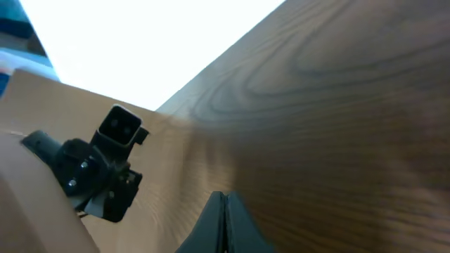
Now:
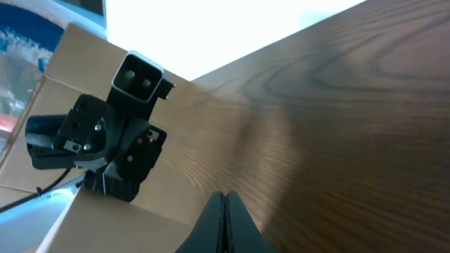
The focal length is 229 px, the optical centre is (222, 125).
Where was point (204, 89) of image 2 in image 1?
[164, 117]
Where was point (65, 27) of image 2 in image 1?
[12, 74]
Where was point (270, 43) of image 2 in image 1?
[212, 61]
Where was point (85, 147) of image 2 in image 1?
moved
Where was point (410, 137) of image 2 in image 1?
[331, 139]
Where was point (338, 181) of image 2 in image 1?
[272, 202]
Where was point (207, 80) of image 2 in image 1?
[166, 107]
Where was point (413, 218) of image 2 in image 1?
[343, 239]
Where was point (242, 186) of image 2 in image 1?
[194, 219]
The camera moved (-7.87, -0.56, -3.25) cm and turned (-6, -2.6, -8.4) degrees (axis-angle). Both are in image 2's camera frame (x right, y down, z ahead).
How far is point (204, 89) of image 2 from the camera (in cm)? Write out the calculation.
Match in image 1: (164, 117)
Lens distortion: small
Without the rotation = (164, 117) rotated by (6, 2.6, 8.4) degrees = (178, 85)
Parallax in x = 178 - 204 = -26 px
Pixels from centre = 178 - 222 = -44 px
Depth = (focal length * move right - pixels from centre * move ahead) / parallax = (229 * (-7.87) - (-44) * (-3.25)) / (-26) = (-1802.23 - 143) / (-26) = -1945.23 / (-26) = 74.8 cm
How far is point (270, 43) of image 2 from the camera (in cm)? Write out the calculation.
Match in image 1: (212, 61)
Lens distortion: small
Without the rotation = (212, 61) rotated by (6, 2.6, 8.4) degrees = (234, 34)
Parallax in x = 234 - 270 = -36 px
Pixels from centre = 234 - 222 = 12 px
Depth = (focal length * move right - pixels from centre * move ahead) / parallax = (229 * (-7.87) - 12 * (-3.25)) / (-36) = (-1802.23 - (-39)) / (-36) = -1763.23 / (-36) = 49.0 cm
